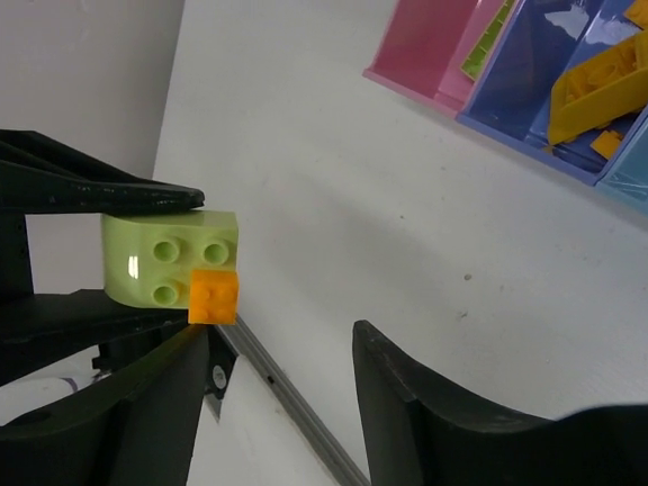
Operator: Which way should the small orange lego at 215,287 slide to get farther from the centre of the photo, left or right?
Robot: Left
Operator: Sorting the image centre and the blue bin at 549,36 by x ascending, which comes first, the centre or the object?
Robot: The centre
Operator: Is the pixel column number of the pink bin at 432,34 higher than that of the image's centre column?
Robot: Yes
